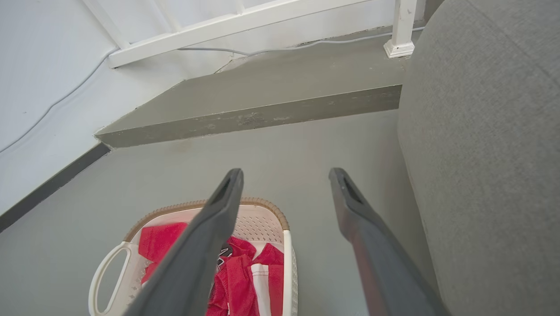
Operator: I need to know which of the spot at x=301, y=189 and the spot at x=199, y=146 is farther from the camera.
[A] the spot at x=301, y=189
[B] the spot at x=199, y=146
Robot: B
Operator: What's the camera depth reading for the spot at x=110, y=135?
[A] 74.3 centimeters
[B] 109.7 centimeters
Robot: A
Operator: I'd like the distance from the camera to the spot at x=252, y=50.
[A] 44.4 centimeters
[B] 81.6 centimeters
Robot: B
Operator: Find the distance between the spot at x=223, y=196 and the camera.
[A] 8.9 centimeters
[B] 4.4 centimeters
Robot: A
